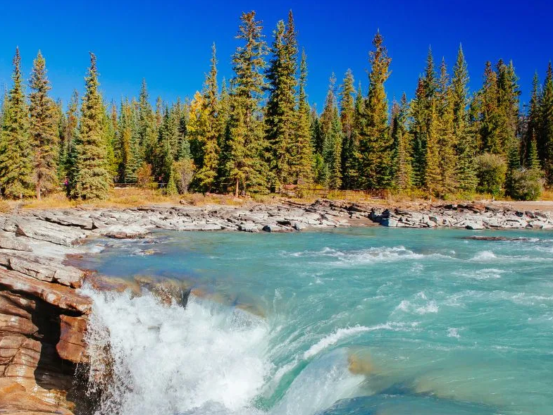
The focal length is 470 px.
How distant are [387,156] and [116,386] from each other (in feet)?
161

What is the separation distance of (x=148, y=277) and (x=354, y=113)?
6379cm

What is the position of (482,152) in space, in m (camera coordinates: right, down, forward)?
(27.73, -7.29, 64.42)

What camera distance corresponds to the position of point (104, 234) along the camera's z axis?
28175 millimetres

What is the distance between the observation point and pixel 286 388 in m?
8.90

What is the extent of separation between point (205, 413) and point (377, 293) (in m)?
6.91

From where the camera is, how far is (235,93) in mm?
49401

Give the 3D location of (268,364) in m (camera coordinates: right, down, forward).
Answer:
(-0.17, 3.40, 9.91)

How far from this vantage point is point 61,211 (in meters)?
35.8

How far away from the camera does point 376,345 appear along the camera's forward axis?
9560mm

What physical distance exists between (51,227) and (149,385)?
802 inches

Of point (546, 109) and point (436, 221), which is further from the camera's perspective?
point (546, 109)

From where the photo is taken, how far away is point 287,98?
52.2 m

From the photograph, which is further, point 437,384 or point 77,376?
point 77,376

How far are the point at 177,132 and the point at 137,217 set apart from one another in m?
37.7

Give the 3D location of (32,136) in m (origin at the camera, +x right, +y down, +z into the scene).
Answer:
(-24.26, -6.99, 47.51)

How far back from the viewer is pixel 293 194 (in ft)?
170

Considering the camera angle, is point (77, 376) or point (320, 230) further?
point (320, 230)

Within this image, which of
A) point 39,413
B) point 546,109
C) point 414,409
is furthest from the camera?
point 546,109

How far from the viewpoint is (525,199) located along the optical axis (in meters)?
53.1

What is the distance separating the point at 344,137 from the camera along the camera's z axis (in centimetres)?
6930

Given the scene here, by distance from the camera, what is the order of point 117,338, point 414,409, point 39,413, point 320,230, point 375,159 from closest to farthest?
point 414,409 < point 39,413 < point 117,338 < point 320,230 < point 375,159

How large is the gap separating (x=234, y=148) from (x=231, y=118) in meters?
4.44
